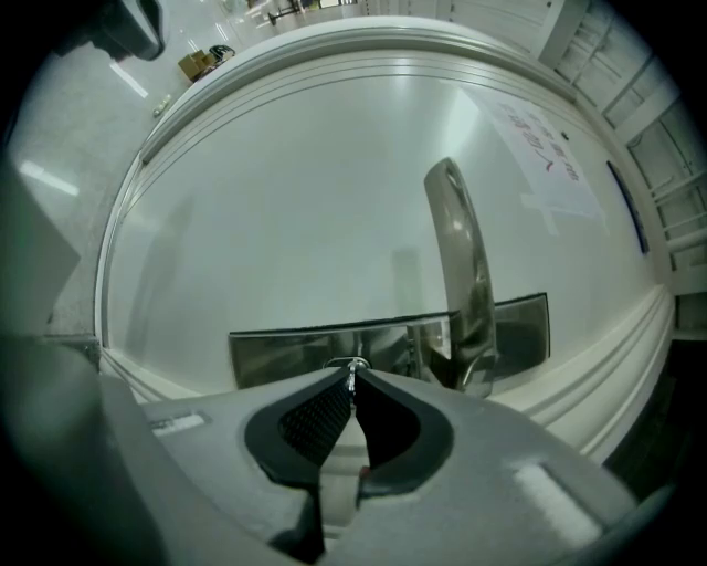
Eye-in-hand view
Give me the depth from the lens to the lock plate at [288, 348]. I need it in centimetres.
13.4 centimetres

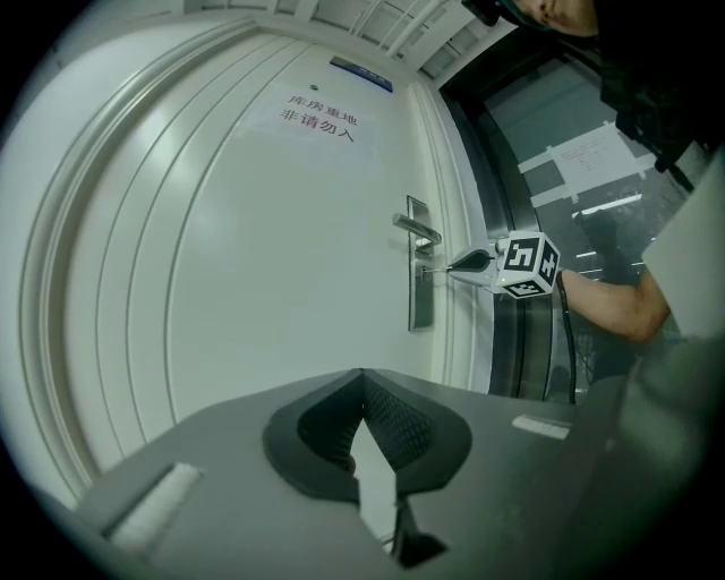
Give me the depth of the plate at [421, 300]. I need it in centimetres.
37.7 centimetres

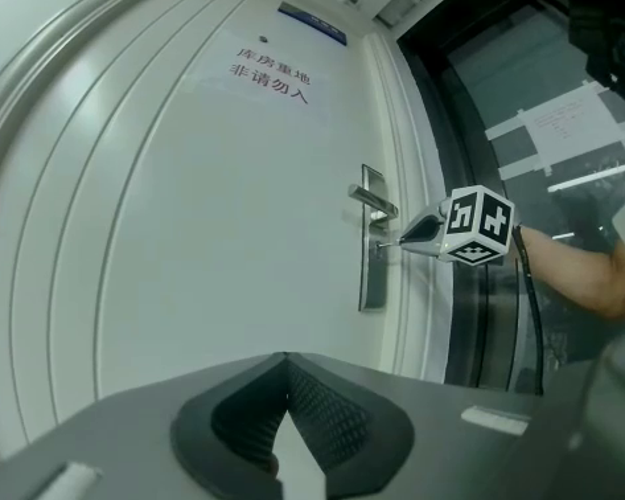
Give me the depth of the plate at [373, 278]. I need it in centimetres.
41.5 centimetres

